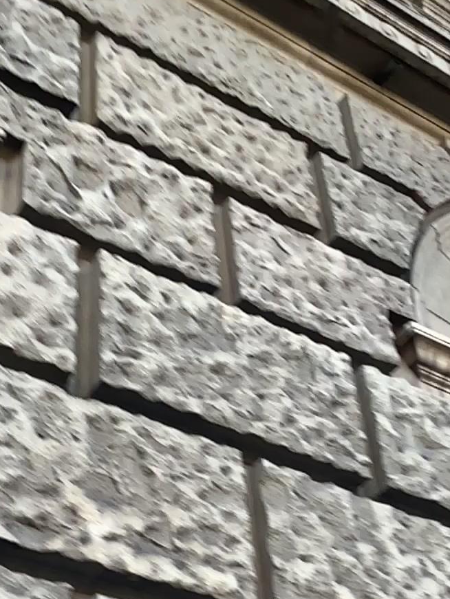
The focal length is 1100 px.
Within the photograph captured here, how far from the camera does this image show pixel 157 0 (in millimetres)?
4039

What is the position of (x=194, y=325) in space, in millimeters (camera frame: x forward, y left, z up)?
(2895, 81, -69)

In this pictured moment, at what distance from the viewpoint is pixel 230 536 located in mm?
2449

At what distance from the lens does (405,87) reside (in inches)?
193

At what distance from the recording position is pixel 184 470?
250cm

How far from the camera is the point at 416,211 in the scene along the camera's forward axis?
13.7ft

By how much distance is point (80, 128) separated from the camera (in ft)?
10.5

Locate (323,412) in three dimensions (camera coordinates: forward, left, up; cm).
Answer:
(296, -27, -31)

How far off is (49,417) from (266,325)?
888 millimetres

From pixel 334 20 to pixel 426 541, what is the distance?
2586 millimetres

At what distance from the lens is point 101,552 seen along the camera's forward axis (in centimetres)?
221

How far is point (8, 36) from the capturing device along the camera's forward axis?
3.29 m

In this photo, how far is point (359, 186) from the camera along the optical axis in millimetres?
3979

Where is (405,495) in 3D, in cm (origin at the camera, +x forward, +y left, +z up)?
(294, -49, -53)
